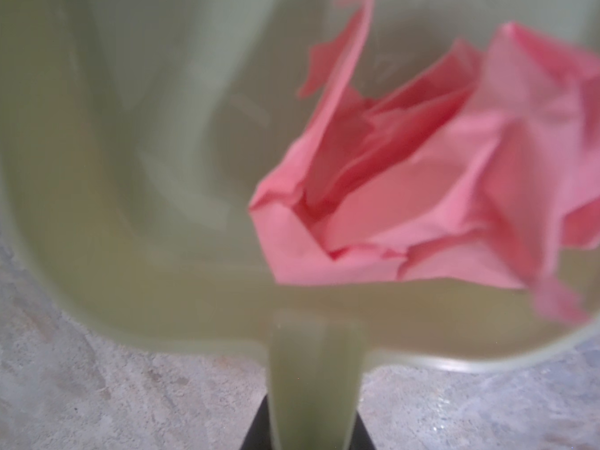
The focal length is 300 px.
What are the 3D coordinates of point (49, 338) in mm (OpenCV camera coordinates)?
(-110, 47, 130)

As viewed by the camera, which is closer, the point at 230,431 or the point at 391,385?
the point at 391,385

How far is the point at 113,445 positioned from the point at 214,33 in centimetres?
20.2

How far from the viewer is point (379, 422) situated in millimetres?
126

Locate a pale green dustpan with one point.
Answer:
(120, 160)

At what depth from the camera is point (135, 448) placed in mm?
163

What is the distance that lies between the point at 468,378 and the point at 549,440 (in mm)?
49

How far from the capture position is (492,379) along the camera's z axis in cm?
10.7

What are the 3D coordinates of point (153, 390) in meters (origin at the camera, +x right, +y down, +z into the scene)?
(-0.068, 0.072, 0.137)

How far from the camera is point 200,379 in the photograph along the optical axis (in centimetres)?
12.9

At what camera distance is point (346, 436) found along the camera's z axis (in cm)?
6.6

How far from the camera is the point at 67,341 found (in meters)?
0.130

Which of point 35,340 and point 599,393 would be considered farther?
point 35,340

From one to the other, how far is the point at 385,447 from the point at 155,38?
0.167 meters

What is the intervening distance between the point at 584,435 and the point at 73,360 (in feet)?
0.714

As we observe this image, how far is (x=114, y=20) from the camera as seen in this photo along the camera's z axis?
0.076 metres

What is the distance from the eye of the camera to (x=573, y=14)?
2.42 inches

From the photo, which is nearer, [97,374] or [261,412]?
[261,412]

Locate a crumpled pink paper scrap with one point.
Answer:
(466,173)
